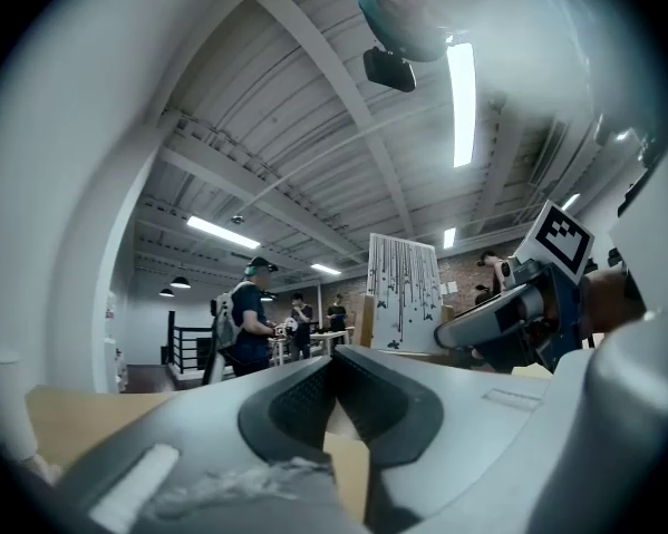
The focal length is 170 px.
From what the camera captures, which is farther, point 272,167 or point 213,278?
point 213,278

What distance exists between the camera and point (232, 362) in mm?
1039

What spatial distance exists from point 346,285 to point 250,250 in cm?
307.1

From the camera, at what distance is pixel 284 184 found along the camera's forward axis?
2.228 m

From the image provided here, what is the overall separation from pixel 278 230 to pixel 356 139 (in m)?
2.418

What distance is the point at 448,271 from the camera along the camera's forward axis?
13.548 feet

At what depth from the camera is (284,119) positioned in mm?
1324

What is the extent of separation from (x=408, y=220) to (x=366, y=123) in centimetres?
207.0

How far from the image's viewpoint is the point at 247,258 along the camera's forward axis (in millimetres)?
3999

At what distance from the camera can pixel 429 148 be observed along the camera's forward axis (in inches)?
67.24

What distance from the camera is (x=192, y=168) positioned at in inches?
50.81

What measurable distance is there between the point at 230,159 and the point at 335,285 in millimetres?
4659

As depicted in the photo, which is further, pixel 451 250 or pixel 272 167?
pixel 451 250

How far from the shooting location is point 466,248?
153.31 inches

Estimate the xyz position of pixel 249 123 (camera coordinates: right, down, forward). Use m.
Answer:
(-0.852, -1.462, 1.275)

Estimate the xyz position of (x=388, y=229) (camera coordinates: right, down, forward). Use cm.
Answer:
(128.7, -89.1, 381.6)

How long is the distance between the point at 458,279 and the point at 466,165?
10.064 feet

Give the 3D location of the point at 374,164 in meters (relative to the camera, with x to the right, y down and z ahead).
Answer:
(0.536, -1.355, 1.994)

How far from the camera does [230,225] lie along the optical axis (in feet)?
9.967

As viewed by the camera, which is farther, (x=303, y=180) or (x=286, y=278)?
(x=286, y=278)

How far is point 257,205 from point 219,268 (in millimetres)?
3457

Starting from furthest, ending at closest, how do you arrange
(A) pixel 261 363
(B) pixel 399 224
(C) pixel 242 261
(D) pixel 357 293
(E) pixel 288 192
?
(D) pixel 357 293, (C) pixel 242 261, (B) pixel 399 224, (E) pixel 288 192, (A) pixel 261 363

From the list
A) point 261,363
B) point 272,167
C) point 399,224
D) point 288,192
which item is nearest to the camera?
point 261,363
